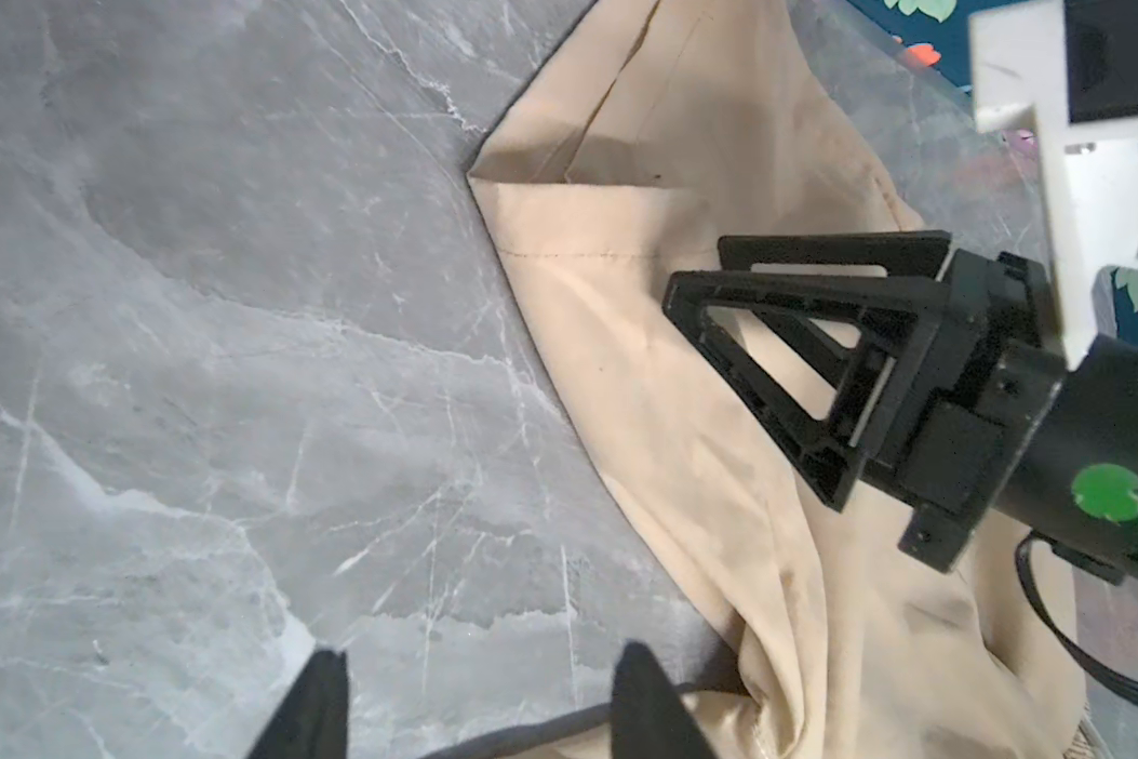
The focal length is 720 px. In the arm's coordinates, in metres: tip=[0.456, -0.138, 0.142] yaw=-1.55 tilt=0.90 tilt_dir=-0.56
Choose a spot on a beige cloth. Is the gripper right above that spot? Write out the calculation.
Beige cloth: at (891, 745)
Going straight down, the gripper lands at: (207, 581)
Offset right in the image ≈ 0.308 m
Offset up in the image ≈ -0.089 m
Image right, in the arm's axes = (cos(yaw), sin(yaw)) = (cos(-1.55), sin(-1.55)) = (0.021, -1.000)
Image up, in the arm's axes = (-sin(yaw), cos(yaw)) = (1.000, 0.021)
Move = offset right · image right + offset up · image up = 0.308 · (0.021, -1.000) + (-0.089) · (1.000, 0.021) = (-0.083, -0.310) m
Goal = tip + move = (0.456, -0.138) + (-0.083, -0.310) = (0.373, -0.448) m
Distance to move = √((-0.083)² + (-0.310)²) = 0.321 m
Lined up (within 0.02 m)? 0.321 ≥ 0.02, so no
